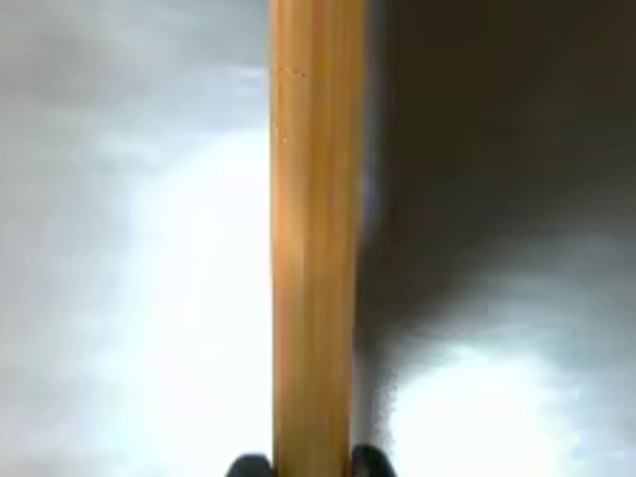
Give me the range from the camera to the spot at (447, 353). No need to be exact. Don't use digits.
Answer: ten centimetres
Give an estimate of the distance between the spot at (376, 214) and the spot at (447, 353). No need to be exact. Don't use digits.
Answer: two centimetres
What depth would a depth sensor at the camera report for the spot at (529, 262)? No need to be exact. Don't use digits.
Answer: ten centimetres
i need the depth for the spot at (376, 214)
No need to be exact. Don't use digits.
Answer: ten centimetres
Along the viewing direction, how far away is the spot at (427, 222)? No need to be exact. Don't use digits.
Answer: ten centimetres
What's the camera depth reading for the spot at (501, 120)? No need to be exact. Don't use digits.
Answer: nine centimetres
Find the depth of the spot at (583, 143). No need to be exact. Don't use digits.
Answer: nine centimetres
